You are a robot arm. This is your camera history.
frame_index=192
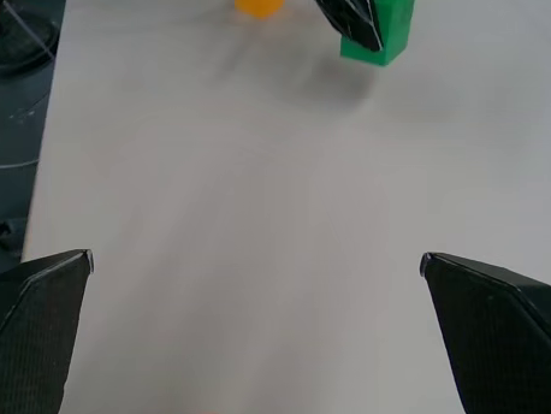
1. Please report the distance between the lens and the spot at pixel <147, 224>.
25.8 cm.
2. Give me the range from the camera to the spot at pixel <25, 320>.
6.6 cm.
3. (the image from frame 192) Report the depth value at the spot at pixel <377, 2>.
29.4 cm.
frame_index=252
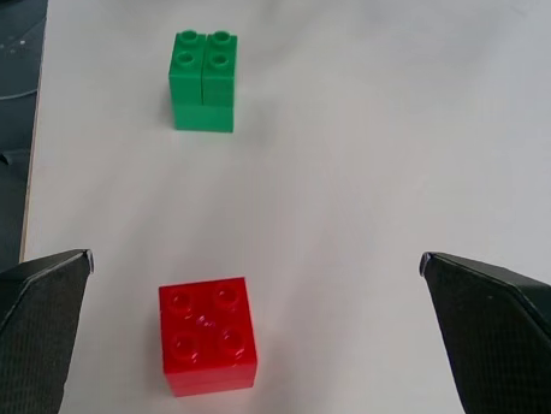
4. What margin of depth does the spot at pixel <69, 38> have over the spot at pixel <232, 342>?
13.2 cm.
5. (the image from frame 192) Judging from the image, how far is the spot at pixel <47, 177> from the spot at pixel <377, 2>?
22.4 cm.
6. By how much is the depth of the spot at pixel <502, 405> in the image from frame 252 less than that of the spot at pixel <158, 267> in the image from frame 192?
16.4 cm.
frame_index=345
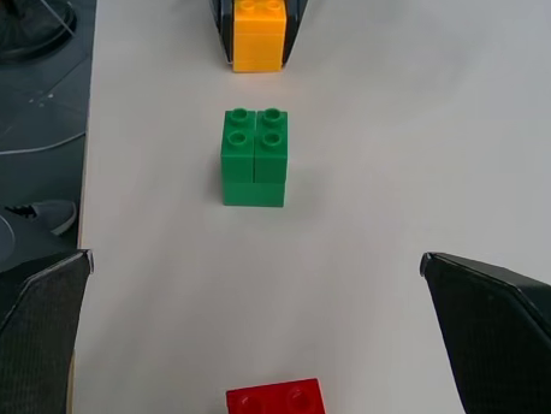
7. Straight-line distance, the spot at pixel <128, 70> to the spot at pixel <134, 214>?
12.1 cm.
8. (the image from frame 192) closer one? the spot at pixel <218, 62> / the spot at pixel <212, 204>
The spot at pixel <212, 204>.
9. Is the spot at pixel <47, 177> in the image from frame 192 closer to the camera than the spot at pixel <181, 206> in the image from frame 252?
No.
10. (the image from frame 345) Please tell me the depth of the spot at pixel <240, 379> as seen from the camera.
18.5 cm.
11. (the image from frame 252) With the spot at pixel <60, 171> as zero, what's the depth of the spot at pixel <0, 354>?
-17.1 cm.
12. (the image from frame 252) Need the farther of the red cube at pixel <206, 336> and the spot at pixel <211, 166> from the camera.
The spot at pixel <211, 166>.
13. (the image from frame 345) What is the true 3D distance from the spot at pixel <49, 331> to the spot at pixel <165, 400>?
12.0 cm.
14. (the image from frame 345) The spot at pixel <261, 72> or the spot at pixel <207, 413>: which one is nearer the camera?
The spot at pixel <207, 413>.
